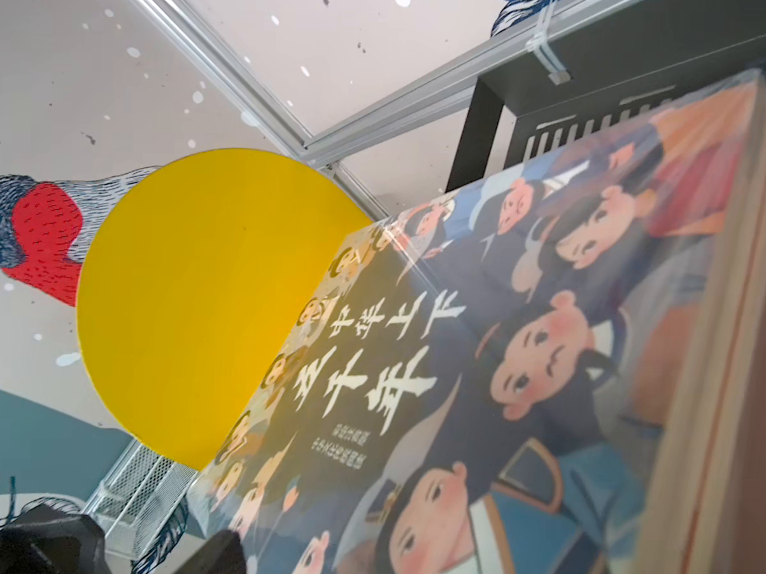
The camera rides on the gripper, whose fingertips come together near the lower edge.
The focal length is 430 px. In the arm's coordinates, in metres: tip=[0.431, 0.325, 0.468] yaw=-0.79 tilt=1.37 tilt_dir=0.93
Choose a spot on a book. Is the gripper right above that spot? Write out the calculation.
Book: at (489, 425)
Spot straight below the gripper: (439, 554)
Error right in the picture: about 0.017 m
Error up in the picture: about 0.024 m
Picture right, in the arm's axes = (cos(yaw), sin(yaw)) = (cos(-0.79), sin(-0.79)) = (0.704, -0.710)
Picture up, in the arm's axes = (-sin(yaw), cos(yaw)) = (0.710, 0.704)
Move = error right * picture right + error up * picture up = 0.017 * (0.704, -0.710) + 0.024 * (0.710, 0.704) = (0.029, 0.005) m
Target = tip + move = (0.431, 0.325) + (0.029, 0.005) = (0.460, 0.330) m
Distance to move = sqrt(0.029^2 + 0.005^2) = 0.029 m
Lined up (within 0.02 m)? 0.029 >= 0.02, so no
